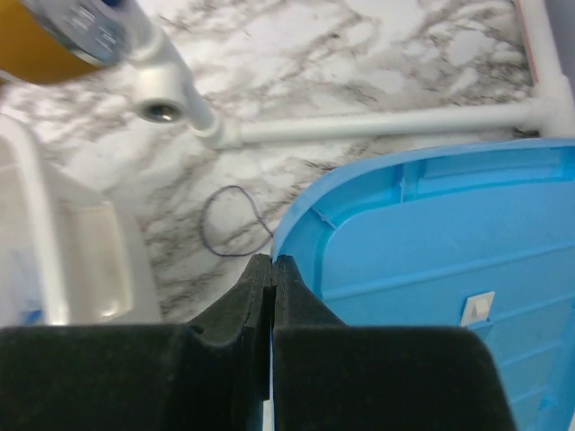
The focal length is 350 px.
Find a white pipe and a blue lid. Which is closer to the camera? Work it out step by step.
White pipe: at (527, 114), depth ~ 35.9 cm
Blue lid: at (398, 237), depth ~ 16.2 cm
Comparison: 16.2 < 35.9
Closer: blue lid
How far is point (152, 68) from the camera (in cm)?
24.6
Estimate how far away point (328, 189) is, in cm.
14.4
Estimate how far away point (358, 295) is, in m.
0.163
